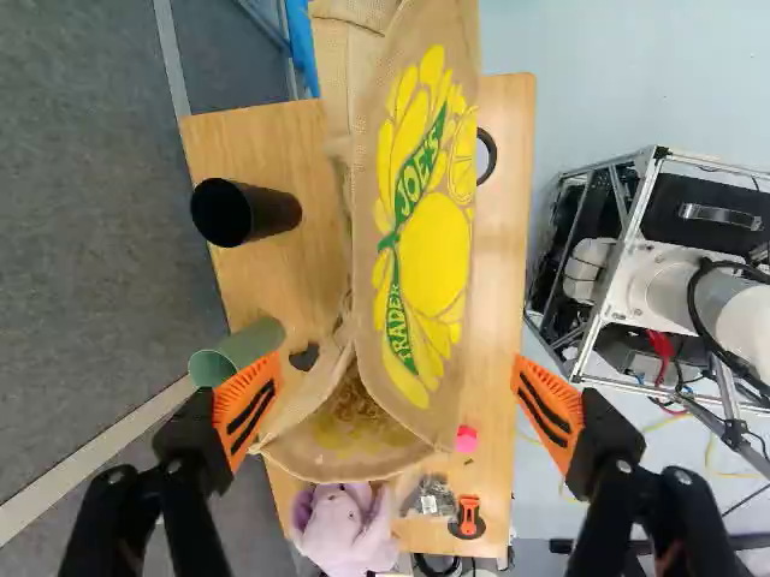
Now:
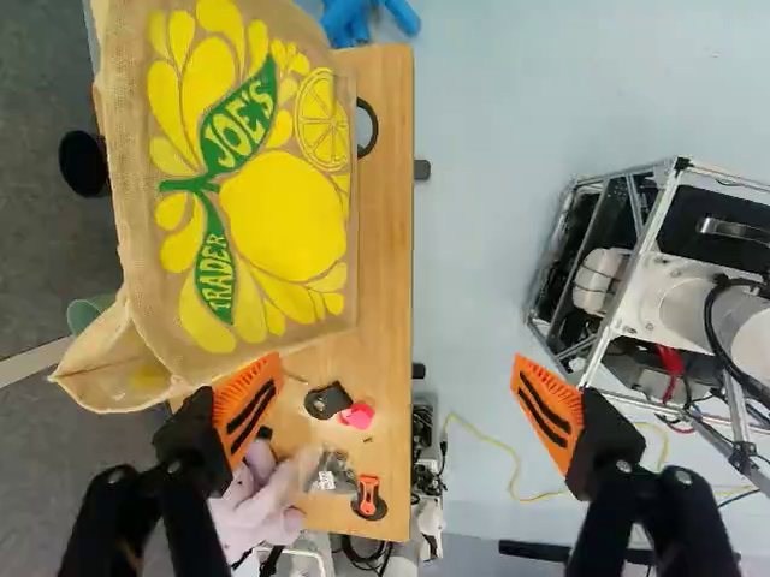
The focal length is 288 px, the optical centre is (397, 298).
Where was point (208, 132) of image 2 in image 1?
[400, 185]
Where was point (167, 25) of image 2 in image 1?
[400, 85]
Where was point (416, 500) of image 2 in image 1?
hidden
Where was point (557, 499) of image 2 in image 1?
hidden
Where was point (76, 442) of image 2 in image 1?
hidden
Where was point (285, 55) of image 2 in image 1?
[454, 98]
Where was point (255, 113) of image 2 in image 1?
[427, 159]
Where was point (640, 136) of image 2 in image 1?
[685, 136]
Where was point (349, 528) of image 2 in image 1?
[445, 548]
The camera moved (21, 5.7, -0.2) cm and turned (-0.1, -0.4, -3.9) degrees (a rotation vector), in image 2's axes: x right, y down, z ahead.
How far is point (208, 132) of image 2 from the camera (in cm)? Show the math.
Same point in image 1: (400, 185)
Lens distortion: small
With the camera's turn undone = (400, 185) rotated by (0.1, 0.4, 3.9) degrees = (410, 185)
Shift in x = 410 − 208 = 202 px
Pixels from centre = 410 − 397 = 13 px
Depth = (focal length × move right − pixels from centre × move ahead) ÷ shift = (288 × 21 − 13 × (-0.2)) ÷ 202 = (6048 − (-2.6)) ÷ 202 = 6050.6 ÷ 202 = 30.0 cm
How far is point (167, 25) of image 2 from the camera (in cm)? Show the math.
Same point in image 1: (400, 85)
Lens distortion: too large to triangulate
Depth by eye ≈ 23.4 cm
